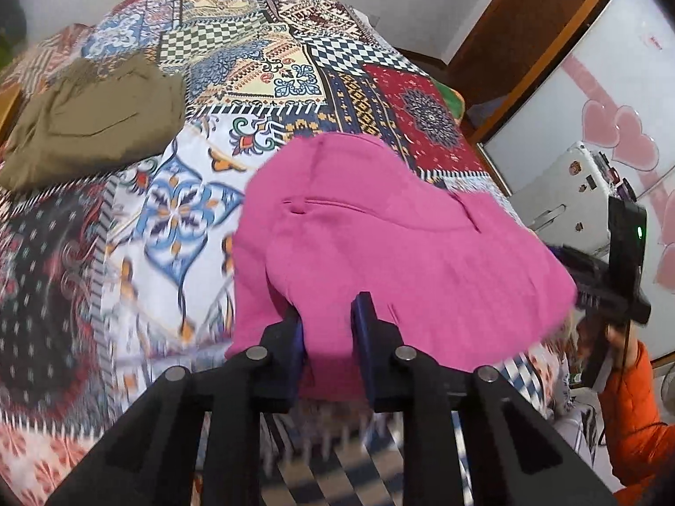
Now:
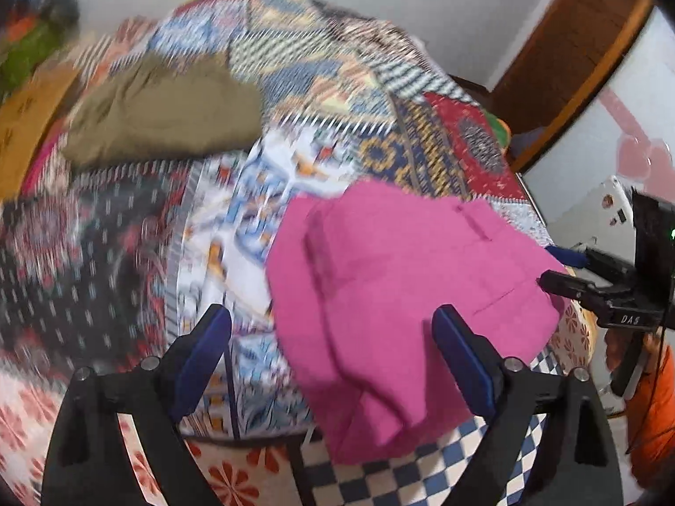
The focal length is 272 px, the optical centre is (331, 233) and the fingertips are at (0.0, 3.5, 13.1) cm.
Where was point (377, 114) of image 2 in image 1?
[306, 91]
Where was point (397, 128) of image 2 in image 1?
[329, 104]
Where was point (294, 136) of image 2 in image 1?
[210, 128]
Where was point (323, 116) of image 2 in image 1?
[242, 102]
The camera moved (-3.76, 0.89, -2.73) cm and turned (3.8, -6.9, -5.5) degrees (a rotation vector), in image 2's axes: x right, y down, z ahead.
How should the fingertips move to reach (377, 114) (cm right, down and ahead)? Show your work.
Same point in image 1: (306, 91)
Lens distortion: too large to triangulate
Depth ~ 30.7 cm
Right of the camera ~ 5.7 cm
Down from the camera ~ -14.7 cm
From the fingertips = (right, down, depth) - fingertips = (5.7, -14.7, 30.7) - (0.0, 3.5, 13.1) = (5.7, -18.2, 17.6) cm
Would closing now pinch that exact spot? no
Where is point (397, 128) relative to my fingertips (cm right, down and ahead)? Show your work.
Same point in image 1: (329, 104)
Lens distortion: too large to triangulate
Depth ~ 30.8 cm
Right of the camera ~ 8.1 cm
Down from the camera ~ -12.9 cm
From the fingertips = (right, down, depth) - fingertips = (8.1, -12.9, 30.8) - (0.0, 3.5, 13.1) = (8.1, -16.4, 17.7) cm
Would closing now pinch that exact spot? no
